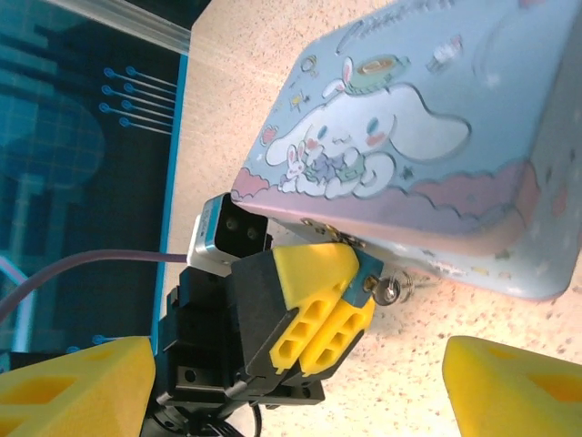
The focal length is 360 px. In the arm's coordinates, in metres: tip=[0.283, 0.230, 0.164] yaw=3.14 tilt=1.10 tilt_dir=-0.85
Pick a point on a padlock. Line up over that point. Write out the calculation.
Padlock: at (370, 271)
Where the gripper would land: (533, 336)
Error right in the image ~ -0.030 m
Error up in the image ~ 0.031 m
Image right, in the arm's axes = (cos(yaw), sin(yaw)) = (cos(3.14), sin(3.14)) = (-1.000, 0.002)
Image up, in the arm's axes = (-sin(yaw), cos(yaw)) = (-0.002, -1.000)
Move = error right * image right + error up * image up = -0.030 * (-1.000, 0.002) + 0.031 * (-0.002, -1.000) = (0.030, -0.031) m
Target = tip + move = (0.283, 0.230) + (0.030, -0.031) = (0.313, 0.199) m
Length of the move = sqrt(0.030**2 + (-0.031)**2) = 0.043 m
Lined up before the move (within 0.02 m)? 0.043 >= 0.02, so no
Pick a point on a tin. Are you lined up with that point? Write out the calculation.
Tin: at (409, 137)
Where the gripper would land: (533, 336)
Error right in the image ~ 0.009 m (measured in the arm's xy plane; from this camera angle, the point appears left of the landing spot)
Error up in the image ~ 0.076 m
Image right, in the arm's axes = (cos(yaw), sin(yaw)) = (cos(3.14), sin(3.14)) = (-1.000, 0.002)
Image up, in the arm's axes = (-sin(yaw), cos(yaw)) = (-0.002, -1.000)
Move = error right * image right + error up * image up = 0.009 * (-1.000, 0.002) + 0.076 * (-0.002, -1.000) = (-0.009, -0.076) m
Target = tip + move = (0.283, 0.230) + (-0.009, -0.076) = (0.274, 0.154) m
Length of the move = sqrt((-0.009)**2 + (-0.076)**2) = 0.077 m
Lined up (within 0.02 m)? 0.077 >= 0.02, so no
